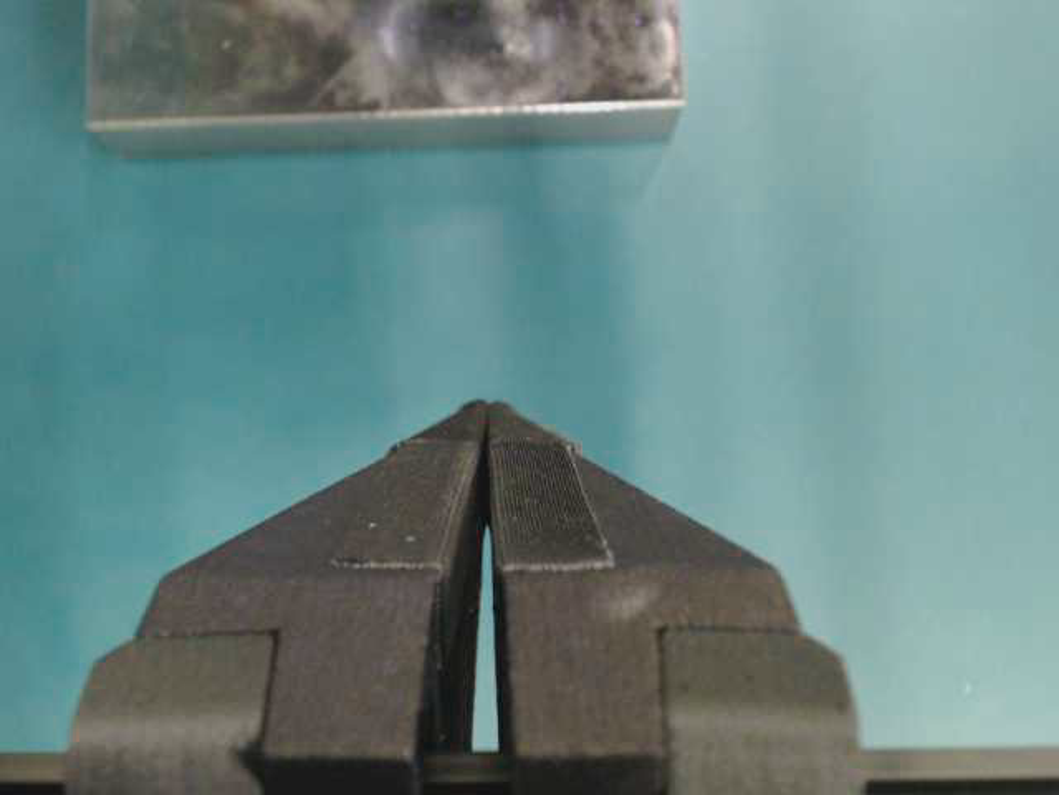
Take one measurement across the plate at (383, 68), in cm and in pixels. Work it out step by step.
True size ~ 14.8 cm
Edges: (86, 76), (684, 76)
Apparent size = 684 - 86 = 598 px
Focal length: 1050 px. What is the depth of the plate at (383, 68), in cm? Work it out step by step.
Depth = focal length * true size / apparent size = 1050 * 14.8 / 598 = 26.0 cm
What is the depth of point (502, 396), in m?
0.271
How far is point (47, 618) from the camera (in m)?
0.267
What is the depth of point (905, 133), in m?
0.277
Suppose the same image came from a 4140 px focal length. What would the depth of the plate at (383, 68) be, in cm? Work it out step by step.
Depth = focal length * true size / apparent size = 4140 * 14.8 / 598 = 102.5 cm
